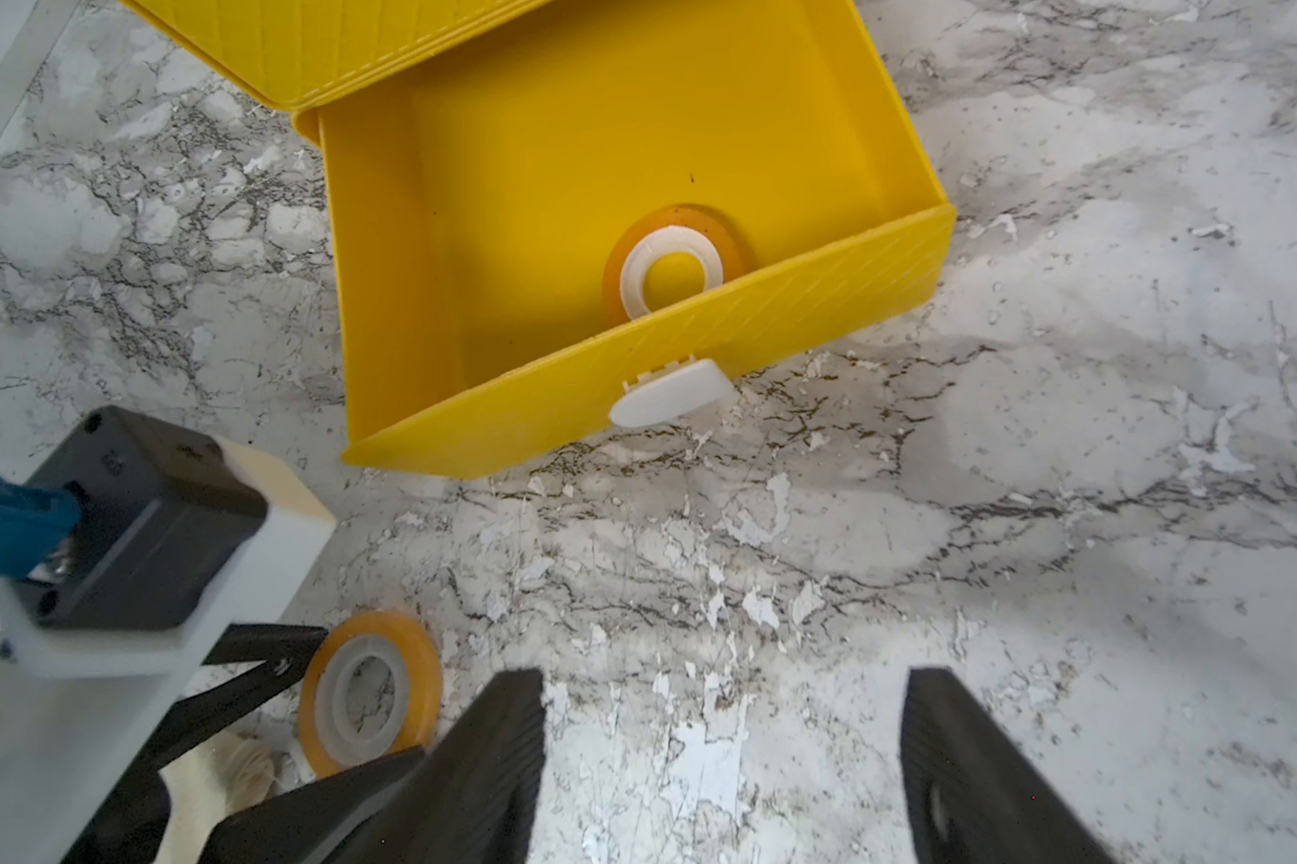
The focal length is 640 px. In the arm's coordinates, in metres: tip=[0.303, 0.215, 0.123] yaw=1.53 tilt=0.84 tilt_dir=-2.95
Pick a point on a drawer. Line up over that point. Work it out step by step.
Drawer: pixel (695, 83)
Where the gripper would land: (796, 654)
Offset right in the picture ≈ -0.031 m
Offset up in the picture ≈ 0.201 m
Picture right, in the arm's axes = (cos(yaw), sin(yaw)) = (cos(1.53), sin(1.53)) = (0.041, 0.999)
Picture up, in the arm's axes = (-sin(yaw), cos(yaw)) = (-0.999, 0.041)
Move = offset right · picture right + offset up · picture up = -0.031 · (0.041, 0.999) + 0.201 · (-0.999, 0.041) = (-0.202, -0.023) m
New position = tip + move = (0.303, 0.215) + (-0.202, -0.023) = (0.101, 0.192) m
Distance to move = √((-0.202)² + (-0.023)²) = 0.203 m
Lined up to begin with (within 0.02 m)? 0.203 ≥ 0.02, so no
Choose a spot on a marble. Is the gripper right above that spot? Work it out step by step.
Marble: pixel (1210, 481)
Where the gripper would land: (796, 654)
Offset right in the picture ≈ 0.122 m
Offset up in the picture ≈ 0.046 m
Picture right, in the arm's axes = (cos(yaw), sin(yaw)) = (cos(1.53), sin(1.53)) = (0.041, 0.999)
Picture up, in the arm's axes = (-sin(yaw), cos(yaw)) = (-0.999, 0.041)
Move = offset right · picture right + offset up · picture up = 0.122 · (0.041, 0.999) + 0.046 · (-0.999, 0.041) = (-0.041, 0.124) m
New position = tip + move = (0.303, 0.215) + (-0.041, 0.124) = (0.262, 0.339) m
Distance to move = √((-0.041)² + 0.124²) = 0.131 m
Lined up (within 0.02 m)? 0.131 ≥ 0.02, so no
